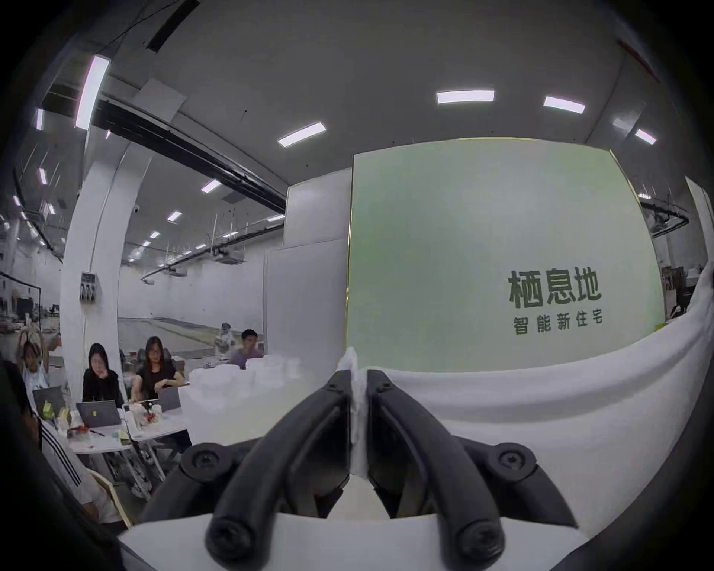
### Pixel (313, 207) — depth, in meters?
Around 0.809 m.

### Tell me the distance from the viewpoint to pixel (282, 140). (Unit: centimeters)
394.9 cm from the camera.

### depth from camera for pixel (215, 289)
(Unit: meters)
6.567 m from the camera.

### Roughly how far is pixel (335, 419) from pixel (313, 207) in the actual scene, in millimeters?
Close to 842 mm.

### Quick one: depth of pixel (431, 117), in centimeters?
It's about 332.9 cm away.

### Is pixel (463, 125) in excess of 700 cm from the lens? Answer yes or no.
No

